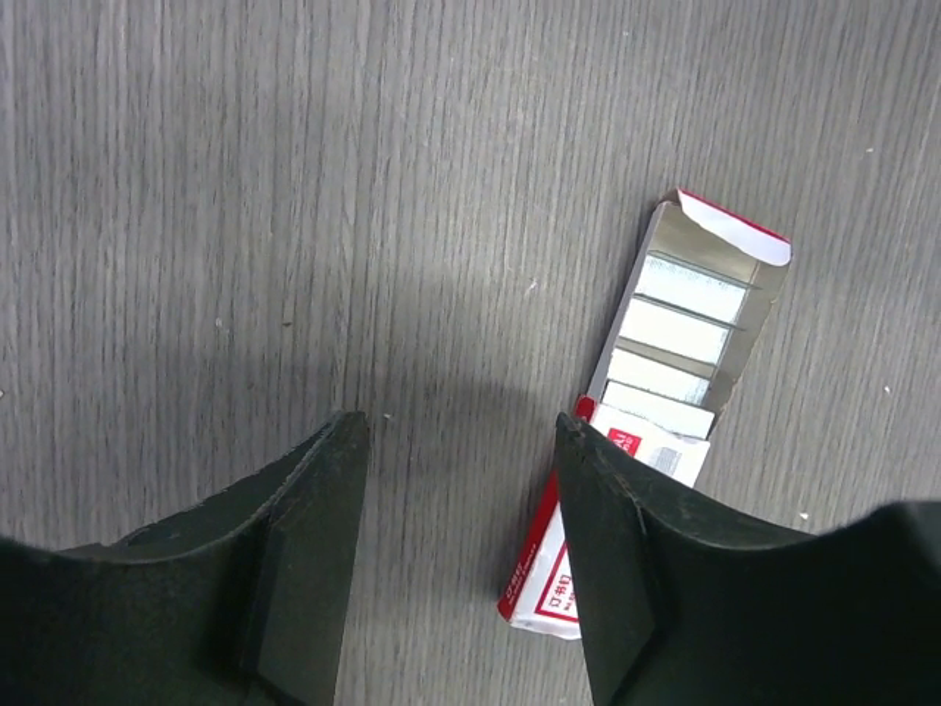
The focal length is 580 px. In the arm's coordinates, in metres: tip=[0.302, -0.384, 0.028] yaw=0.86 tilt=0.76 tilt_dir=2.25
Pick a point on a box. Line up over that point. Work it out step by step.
Box: at (707, 275)
Spot straight below the gripper: (452, 416)
Gap right in the picture ≈ 0.072 m
Gap up in the picture ≈ 0.039 m
Picture right, in the arm's axes = (cos(yaw), sin(yaw)) = (cos(0.86), sin(0.86)) = (0.652, 0.758)
Picture up, in the arm's axes = (-sin(yaw), cos(yaw)) = (-0.758, 0.652)
Move = gap right × picture right + gap up × picture up = 0.072 × (0.652, 0.758) + 0.039 × (-0.758, 0.652) = (0.017, 0.080) m
New position = tip + move = (0.302, -0.384) + (0.017, 0.080) = (0.319, -0.304) m
Distance to move = √(0.017² + 0.080²) = 0.082 m
Already lined up (within 0.02 m)? 0.082 ≥ 0.02, so no
